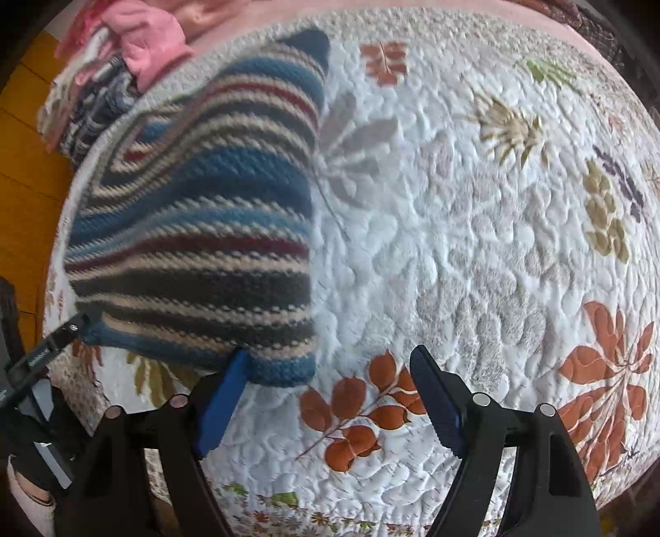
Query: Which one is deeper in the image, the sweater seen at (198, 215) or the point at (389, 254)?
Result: point at (389, 254)
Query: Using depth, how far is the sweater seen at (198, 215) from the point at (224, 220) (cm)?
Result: 1.6
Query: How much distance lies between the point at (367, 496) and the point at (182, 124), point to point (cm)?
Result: 28.3
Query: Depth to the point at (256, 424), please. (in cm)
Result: 15.2
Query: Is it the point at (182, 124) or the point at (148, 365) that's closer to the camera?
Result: point at (182, 124)
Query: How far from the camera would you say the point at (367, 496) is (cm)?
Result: 12.0
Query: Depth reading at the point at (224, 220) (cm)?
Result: 10.3
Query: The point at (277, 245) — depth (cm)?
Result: 10.9
